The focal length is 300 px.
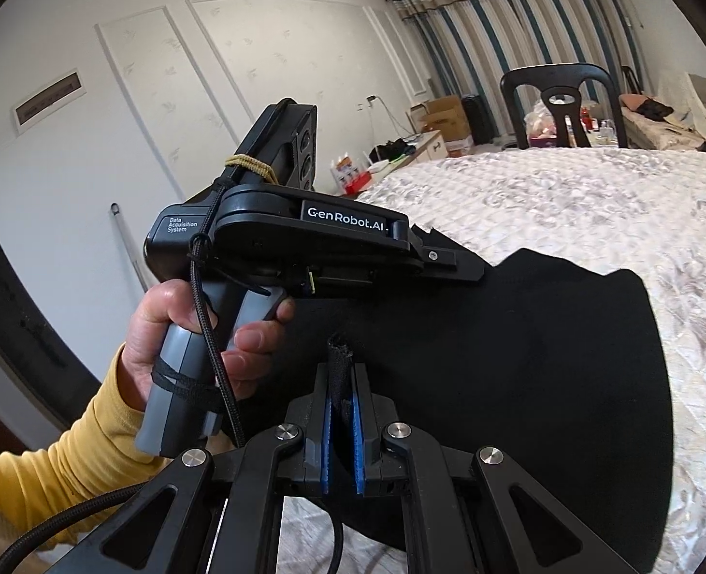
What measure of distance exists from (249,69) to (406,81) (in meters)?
2.178

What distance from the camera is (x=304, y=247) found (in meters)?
0.121

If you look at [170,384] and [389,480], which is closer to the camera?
[389,480]

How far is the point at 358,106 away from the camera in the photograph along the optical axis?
2.214m

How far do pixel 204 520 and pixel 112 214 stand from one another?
4.789ft

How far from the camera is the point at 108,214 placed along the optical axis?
0.984m

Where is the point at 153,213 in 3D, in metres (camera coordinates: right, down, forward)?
(-0.925, -0.360, 1.157)

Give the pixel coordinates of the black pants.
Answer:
(534, 384)

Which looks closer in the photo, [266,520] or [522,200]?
[266,520]

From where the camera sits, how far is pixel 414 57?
297.1 centimetres

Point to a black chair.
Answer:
(566, 101)

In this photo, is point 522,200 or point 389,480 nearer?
point 389,480

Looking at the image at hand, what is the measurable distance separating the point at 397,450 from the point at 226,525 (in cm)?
4.7

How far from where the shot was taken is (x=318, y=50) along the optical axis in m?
1.861

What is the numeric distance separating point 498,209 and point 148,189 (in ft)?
4.678

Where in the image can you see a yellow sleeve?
(51, 462)

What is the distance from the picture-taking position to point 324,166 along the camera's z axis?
6.262 ft

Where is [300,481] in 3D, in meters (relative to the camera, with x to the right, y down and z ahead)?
(-0.013, 0.048, 0.063)

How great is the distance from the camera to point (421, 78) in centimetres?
313.4

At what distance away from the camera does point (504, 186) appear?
1.248ft
